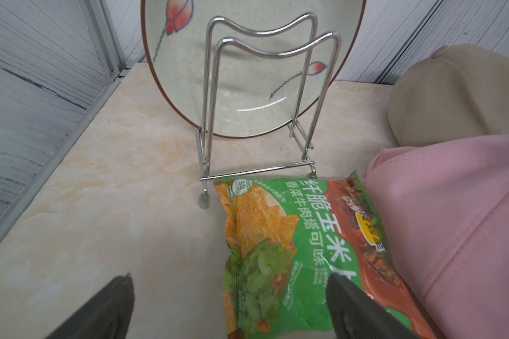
<question>Please report the distance between the lens and the green snack packet at (x=304, y=227).</question>
<answer>0.148 meters</answer>
<question>The green snack packet at (x=304, y=227), left of the hand or right of it?</question>
<answer>Right</answer>
